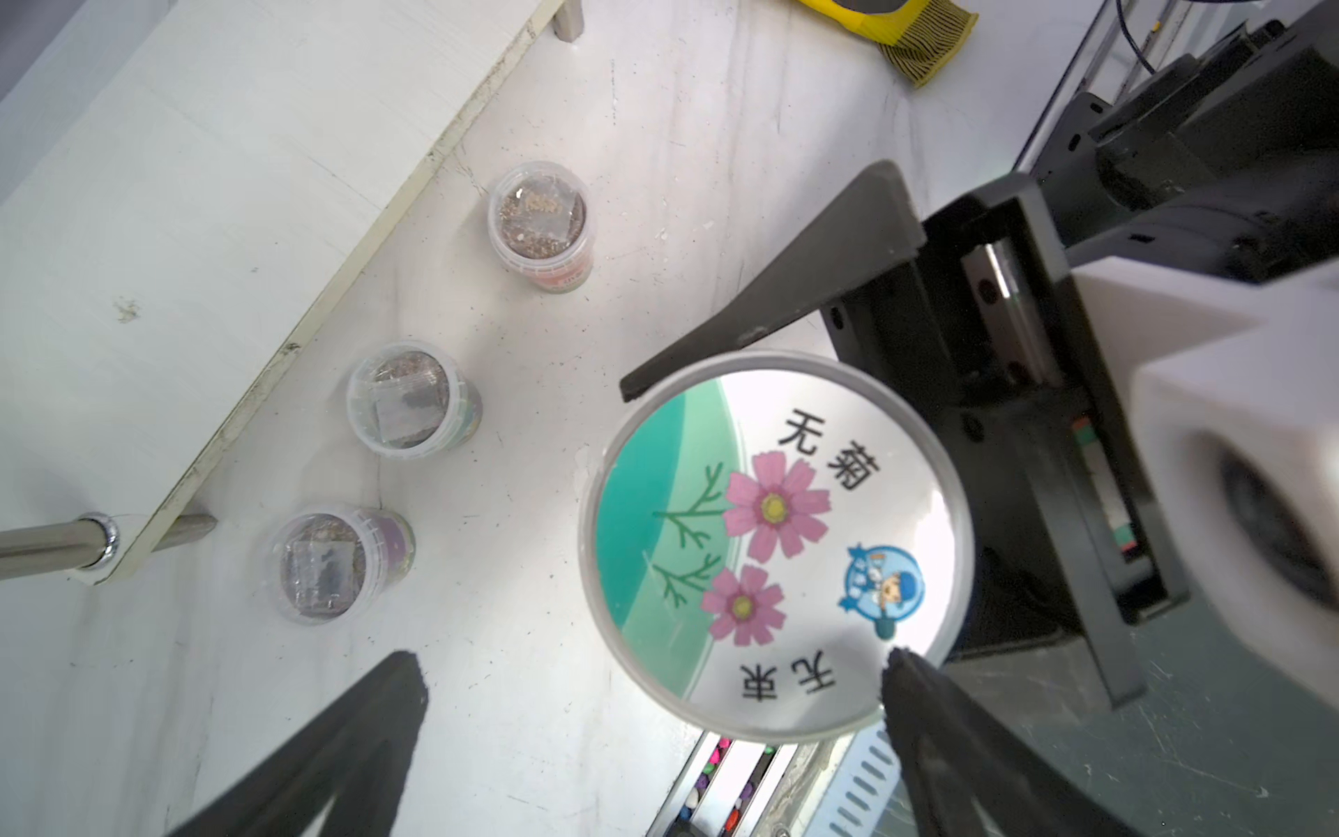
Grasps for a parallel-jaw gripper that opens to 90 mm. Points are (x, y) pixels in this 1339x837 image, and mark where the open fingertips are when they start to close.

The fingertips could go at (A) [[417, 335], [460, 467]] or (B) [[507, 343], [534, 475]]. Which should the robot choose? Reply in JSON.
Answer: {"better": "A", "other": "misses"}

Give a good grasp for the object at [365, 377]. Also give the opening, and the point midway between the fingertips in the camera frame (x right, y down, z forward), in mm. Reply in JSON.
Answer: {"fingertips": [[407, 474], [450, 339]], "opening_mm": 90, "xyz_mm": [-156, -4, 320]}

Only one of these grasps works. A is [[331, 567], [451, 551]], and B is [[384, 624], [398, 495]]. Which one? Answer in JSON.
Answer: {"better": "B", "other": "finger_hits_object"}

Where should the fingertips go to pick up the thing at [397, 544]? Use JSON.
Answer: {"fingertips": [[340, 488], [365, 631]]}

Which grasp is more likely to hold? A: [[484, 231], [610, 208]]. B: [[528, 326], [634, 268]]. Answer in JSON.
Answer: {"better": "A", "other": "slips"}

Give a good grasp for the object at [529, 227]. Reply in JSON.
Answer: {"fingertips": [[492, 267], [609, 216]]}

